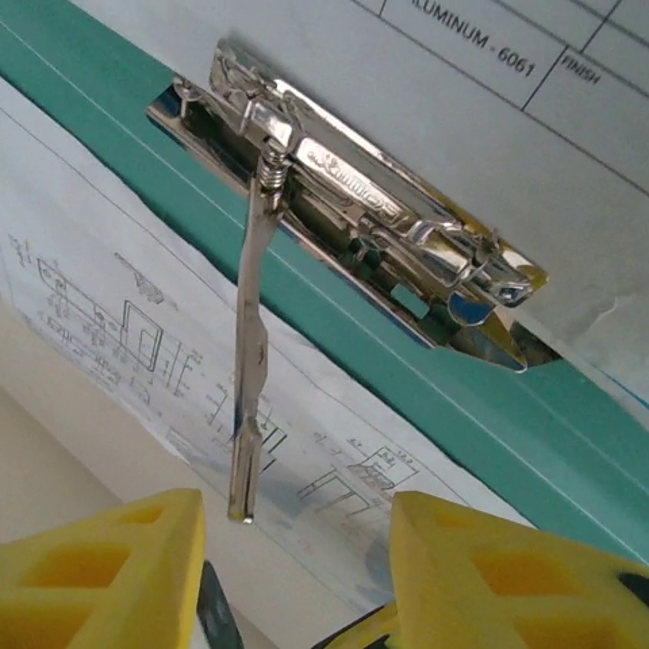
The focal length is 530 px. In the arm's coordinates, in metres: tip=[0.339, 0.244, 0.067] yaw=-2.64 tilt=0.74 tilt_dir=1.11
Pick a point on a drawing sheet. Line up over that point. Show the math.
Drawing sheet: pixel (93, 271)
Where the gripper would land: (436, 331)
Offset right in the image ≈ -0.139 m
Offset up in the image ≈ -0.057 m (measured in the arm's xy plane; from this camera angle, the point appears above the landing spot)
Image right, in the arm's axes = (cos(yaw), sin(yaw)) = (cos(-2.64), sin(-2.64)) = (-0.877, -0.481)
Image up, in the arm's axes = (-sin(yaw), cos(yaw)) = (0.481, -0.877)
Move = offset right × image right + offset up × image up = -0.139 × (-0.877, -0.481) + (-0.057) × (0.481, -0.877) = (0.094, 0.117) m
Goal = tip + move = (0.339, 0.244) + (0.094, 0.117) = (0.433, 0.361) m
Distance to move = √(0.094² + 0.117²) = 0.150 m
Already lined up (within 0.02 m)? 0.150 ≥ 0.02, so no
